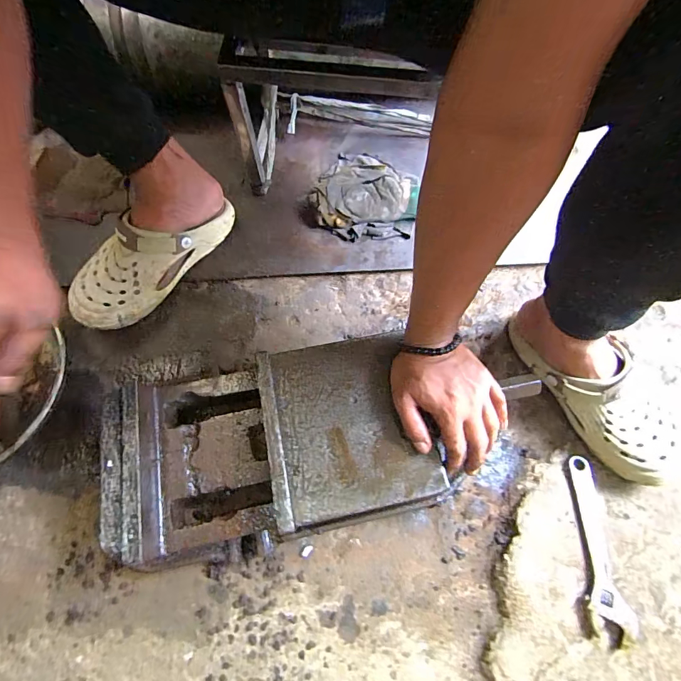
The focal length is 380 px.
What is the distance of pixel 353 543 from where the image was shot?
0.475m

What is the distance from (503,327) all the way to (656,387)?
23.6 cm

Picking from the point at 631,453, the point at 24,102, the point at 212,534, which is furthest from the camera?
the point at 631,453

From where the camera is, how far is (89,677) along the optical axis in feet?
1.417

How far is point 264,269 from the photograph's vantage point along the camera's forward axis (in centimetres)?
58.1

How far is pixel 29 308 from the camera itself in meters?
0.302

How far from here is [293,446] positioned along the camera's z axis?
39.3 centimetres

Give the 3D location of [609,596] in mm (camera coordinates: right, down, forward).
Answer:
(301, 286, 432)

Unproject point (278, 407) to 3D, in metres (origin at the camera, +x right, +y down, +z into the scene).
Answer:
(-0.065, 0.071, 0.405)

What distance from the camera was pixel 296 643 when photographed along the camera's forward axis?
0.441 m

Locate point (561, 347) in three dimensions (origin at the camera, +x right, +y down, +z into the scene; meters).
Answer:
(0.262, 0.008, 0.452)

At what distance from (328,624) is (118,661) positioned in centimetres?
23.8

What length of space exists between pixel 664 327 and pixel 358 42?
1.988ft

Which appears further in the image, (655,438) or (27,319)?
(655,438)

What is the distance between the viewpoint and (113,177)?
64.7cm

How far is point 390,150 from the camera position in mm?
675

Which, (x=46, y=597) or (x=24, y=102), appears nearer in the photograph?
(x=24, y=102)

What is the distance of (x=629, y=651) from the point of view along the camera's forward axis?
1.382ft

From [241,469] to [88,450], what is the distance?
0.235 meters

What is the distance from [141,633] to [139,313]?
383mm

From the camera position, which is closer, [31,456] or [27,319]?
[27,319]

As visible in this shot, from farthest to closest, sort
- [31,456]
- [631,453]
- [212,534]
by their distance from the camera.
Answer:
[31,456] > [631,453] > [212,534]

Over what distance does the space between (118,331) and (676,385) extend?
0.805 metres
